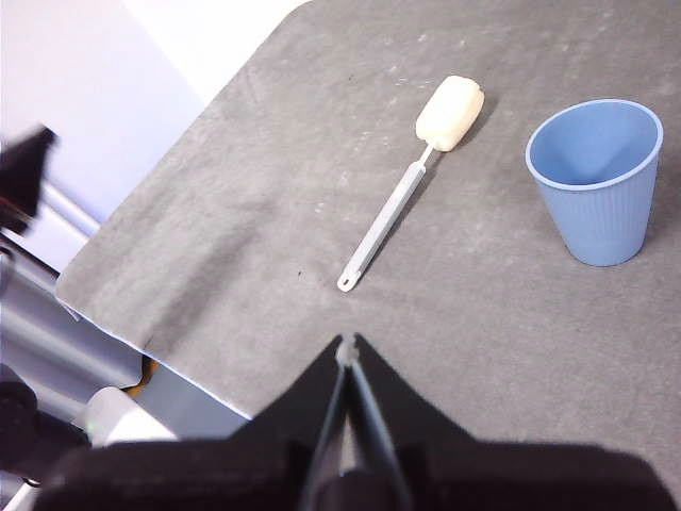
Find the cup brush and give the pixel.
(399, 208)
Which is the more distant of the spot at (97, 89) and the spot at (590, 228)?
the spot at (97, 89)
